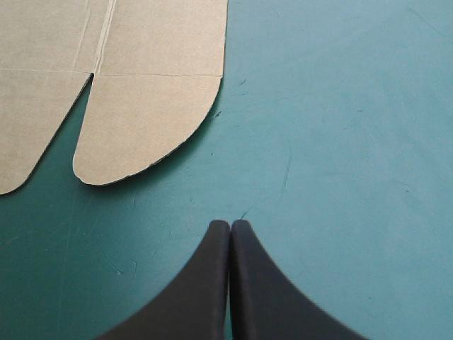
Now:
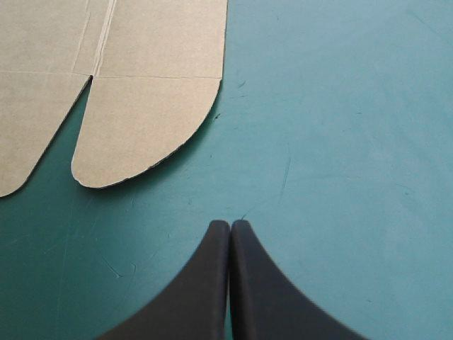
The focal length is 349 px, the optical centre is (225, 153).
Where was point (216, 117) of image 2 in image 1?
[217, 115]
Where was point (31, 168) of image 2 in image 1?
[32, 165]
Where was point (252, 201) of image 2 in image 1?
[253, 199]
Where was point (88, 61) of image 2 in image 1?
[89, 59]
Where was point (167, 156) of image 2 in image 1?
[168, 153]
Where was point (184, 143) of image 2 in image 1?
[185, 141]
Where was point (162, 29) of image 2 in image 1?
[163, 27]
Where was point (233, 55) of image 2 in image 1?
[234, 53]
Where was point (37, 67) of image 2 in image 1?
[38, 65]
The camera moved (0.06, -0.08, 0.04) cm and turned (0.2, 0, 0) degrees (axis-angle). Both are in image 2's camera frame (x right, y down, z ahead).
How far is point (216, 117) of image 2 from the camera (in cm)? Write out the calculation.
In image 1: (217, 115)
Lens distortion: small
With the camera's turn undone = (217, 115) rotated by (-0.2, 0, 0) degrees = (217, 116)
Disparity in x = 217 - 216 = 1 px, too small to triangulate
Depth ≈ 25.4 cm
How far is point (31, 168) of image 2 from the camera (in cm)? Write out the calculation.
In image 1: (32, 165)
Lens distortion: small
With the camera's turn undone = (32, 165) rotated by (-0.2, 0, 0) degrees = (32, 166)
Disparity in y = 166 - 168 = -2 px, too small to triangulate
Depth ≈ 24.3 cm
